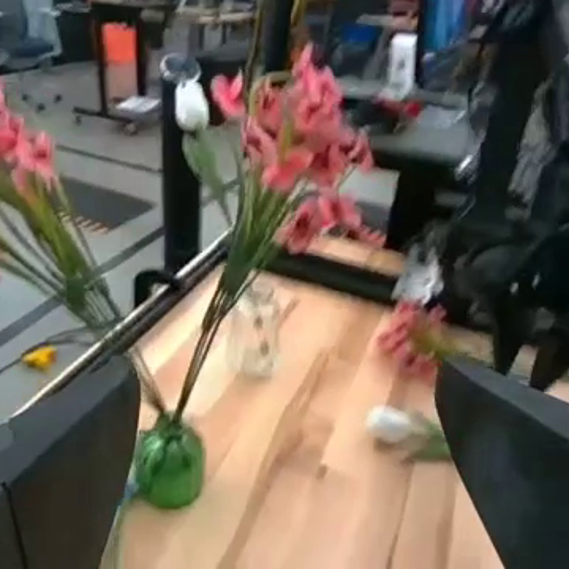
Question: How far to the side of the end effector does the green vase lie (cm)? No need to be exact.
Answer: left: 8

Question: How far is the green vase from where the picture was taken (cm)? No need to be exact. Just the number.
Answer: 45

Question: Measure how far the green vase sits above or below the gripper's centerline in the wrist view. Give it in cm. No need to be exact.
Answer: down: 23

